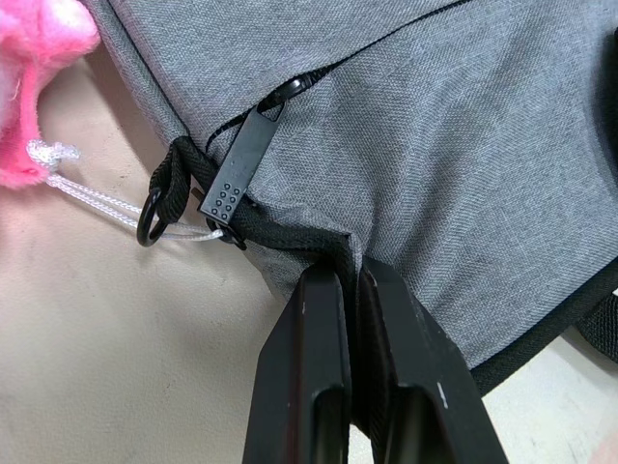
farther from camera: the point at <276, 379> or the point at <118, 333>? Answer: the point at <118, 333>
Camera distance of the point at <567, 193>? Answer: 4.4 inches
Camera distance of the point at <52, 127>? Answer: 4.9 inches
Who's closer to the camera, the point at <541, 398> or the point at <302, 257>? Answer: the point at <302, 257>
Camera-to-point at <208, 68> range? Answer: 3.7 inches
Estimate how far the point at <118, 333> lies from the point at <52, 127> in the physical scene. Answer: 2.8 inches
